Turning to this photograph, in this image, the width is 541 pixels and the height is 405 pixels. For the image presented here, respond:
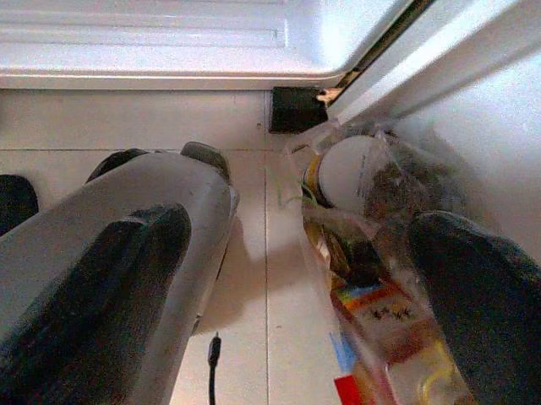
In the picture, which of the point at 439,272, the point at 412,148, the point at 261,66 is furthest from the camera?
the point at 261,66

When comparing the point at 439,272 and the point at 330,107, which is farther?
the point at 330,107

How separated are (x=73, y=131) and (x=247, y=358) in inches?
17.96

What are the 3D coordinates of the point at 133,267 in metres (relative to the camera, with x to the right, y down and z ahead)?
(-0.027, 0.013, 0.067)

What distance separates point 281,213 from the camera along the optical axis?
0.571 meters

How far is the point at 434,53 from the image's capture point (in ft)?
0.675

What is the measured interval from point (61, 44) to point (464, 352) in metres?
0.542

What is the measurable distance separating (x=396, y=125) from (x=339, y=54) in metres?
0.168

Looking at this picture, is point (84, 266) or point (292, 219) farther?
point (292, 219)

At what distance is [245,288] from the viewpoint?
0.568 m

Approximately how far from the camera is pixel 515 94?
0.209 m

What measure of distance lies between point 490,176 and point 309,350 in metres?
0.431

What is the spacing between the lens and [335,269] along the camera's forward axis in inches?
13.48

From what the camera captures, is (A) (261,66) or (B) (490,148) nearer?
(B) (490,148)

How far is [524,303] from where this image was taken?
63 millimetres

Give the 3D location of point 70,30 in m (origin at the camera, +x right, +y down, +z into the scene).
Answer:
(-0.254, -0.214, 0.432)

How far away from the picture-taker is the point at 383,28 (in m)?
0.375

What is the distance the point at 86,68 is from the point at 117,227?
1.641ft

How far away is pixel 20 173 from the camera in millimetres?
529

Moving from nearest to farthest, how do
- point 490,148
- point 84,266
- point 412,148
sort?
point 84,266, point 490,148, point 412,148

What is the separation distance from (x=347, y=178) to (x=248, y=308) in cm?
32.2

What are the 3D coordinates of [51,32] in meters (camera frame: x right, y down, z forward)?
(-0.277, -0.212, 0.433)

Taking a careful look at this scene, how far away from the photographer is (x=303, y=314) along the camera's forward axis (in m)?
0.570
